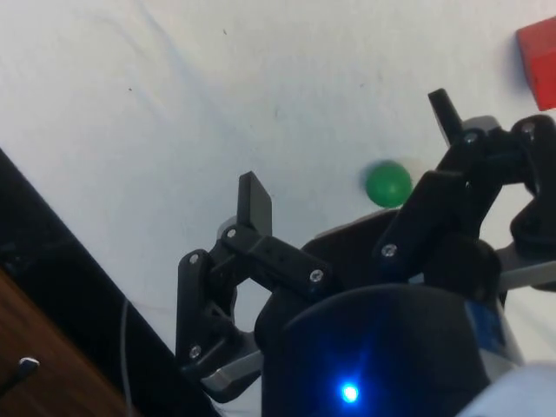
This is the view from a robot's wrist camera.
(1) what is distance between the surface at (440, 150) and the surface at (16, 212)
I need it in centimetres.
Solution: 55.0 cm
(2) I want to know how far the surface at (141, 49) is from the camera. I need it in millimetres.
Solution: 468 mm
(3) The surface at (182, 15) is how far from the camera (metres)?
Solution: 0.443 m
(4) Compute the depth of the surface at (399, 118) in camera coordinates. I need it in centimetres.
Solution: 47.8 cm
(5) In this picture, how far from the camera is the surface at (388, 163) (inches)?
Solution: 19.6 in
